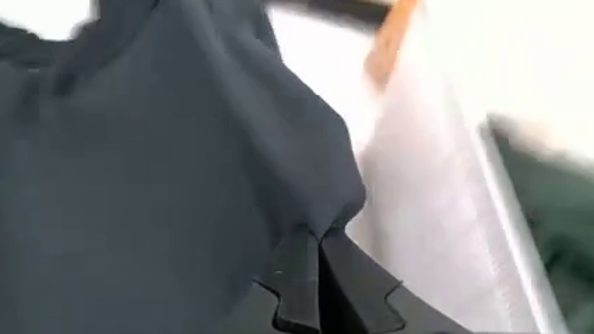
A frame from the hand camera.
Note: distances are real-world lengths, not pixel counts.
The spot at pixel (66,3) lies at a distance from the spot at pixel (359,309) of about 23.7 in.
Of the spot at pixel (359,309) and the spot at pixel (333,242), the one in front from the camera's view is the spot at pixel (359,309).
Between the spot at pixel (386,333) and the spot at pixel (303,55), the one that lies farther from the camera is the spot at pixel (303,55).
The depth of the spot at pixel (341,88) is 25.0 in.
